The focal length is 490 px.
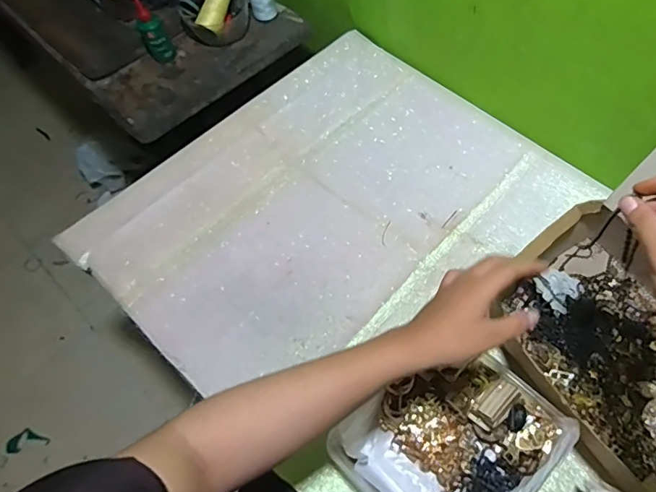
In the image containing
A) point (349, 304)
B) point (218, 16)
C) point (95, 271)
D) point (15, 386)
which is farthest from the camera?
point (15, 386)

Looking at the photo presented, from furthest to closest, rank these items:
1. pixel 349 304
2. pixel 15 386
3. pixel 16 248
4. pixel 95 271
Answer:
pixel 16 248 > pixel 15 386 > pixel 95 271 > pixel 349 304

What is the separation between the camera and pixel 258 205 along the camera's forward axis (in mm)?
768

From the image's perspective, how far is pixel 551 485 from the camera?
1.720ft

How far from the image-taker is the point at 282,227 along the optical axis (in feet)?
2.439

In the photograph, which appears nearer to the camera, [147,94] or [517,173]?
[517,173]

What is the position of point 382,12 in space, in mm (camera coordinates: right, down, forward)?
(99, -411, 847)

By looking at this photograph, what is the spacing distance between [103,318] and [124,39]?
0.859 m

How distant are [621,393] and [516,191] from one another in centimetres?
31.6

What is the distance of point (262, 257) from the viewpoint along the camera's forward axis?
2.376ft

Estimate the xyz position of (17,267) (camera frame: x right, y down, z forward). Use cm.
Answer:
(-91.2, 6.2, 165.5)

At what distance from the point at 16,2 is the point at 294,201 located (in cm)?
76.8

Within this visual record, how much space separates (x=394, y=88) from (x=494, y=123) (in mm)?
186

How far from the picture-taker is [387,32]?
87.8 cm

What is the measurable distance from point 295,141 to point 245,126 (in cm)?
8.6

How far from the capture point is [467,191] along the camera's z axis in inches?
28.29

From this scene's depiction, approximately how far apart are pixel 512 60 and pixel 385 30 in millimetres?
293

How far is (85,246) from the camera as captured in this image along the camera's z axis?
0.770 meters

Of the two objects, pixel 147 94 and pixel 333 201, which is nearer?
pixel 333 201

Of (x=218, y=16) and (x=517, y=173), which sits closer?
(x=517, y=173)

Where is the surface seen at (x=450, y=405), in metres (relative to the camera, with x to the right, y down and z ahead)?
(0.141, 0.181, 0.544)

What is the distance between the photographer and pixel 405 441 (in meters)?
0.537

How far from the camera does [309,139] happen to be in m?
0.820
